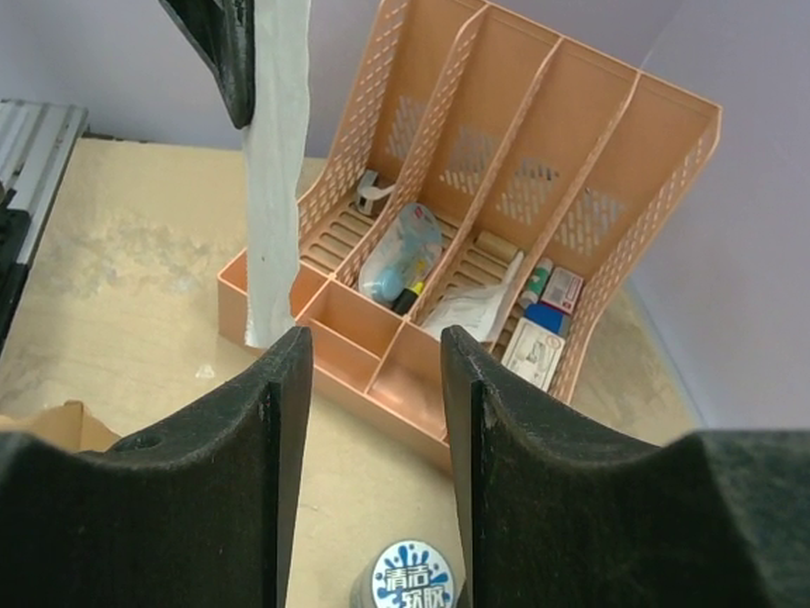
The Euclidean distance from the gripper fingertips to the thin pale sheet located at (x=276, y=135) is 6.7 cm.
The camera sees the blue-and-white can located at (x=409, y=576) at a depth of 38.4 cm.
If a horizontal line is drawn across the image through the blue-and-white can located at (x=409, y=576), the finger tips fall above it.
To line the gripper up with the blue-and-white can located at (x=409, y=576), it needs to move 2.2 cm right.
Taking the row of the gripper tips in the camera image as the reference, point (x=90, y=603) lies below it.
